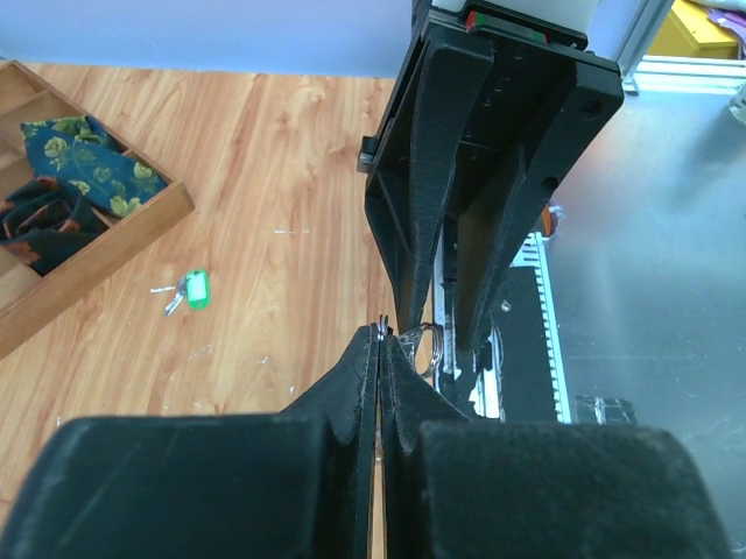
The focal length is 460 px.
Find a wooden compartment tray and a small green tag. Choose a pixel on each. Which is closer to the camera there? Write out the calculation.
Wooden compartment tray: at (32, 299), depth ~ 44.0 cm
Small green tag: at (198, 282), depth ~ 49.3 cm
Comparison: 44.0 < 49.3
Answer: wooden compartment tray
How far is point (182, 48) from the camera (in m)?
0.713
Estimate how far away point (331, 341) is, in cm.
46.9
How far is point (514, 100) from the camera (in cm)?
17.4
